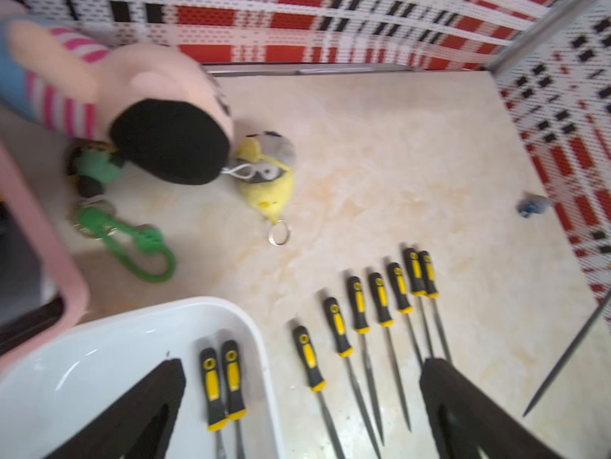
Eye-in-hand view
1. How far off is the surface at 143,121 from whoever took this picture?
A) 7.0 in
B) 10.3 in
A
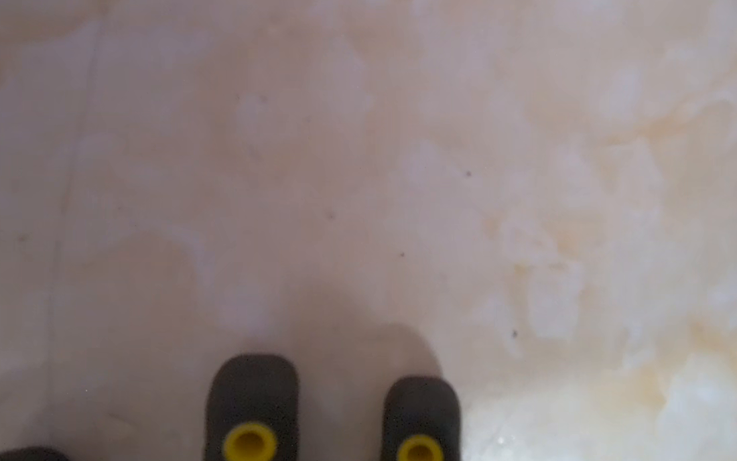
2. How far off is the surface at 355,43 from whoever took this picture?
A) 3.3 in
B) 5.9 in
A
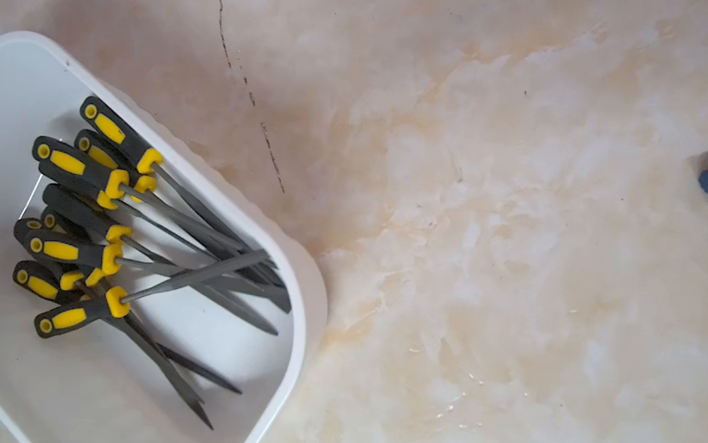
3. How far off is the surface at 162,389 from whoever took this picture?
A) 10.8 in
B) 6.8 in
A
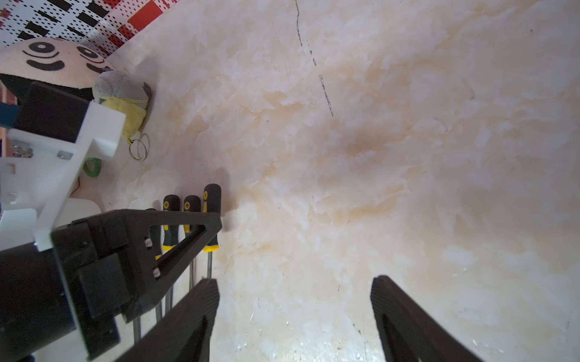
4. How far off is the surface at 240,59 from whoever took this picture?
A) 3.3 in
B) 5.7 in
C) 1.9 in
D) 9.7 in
D
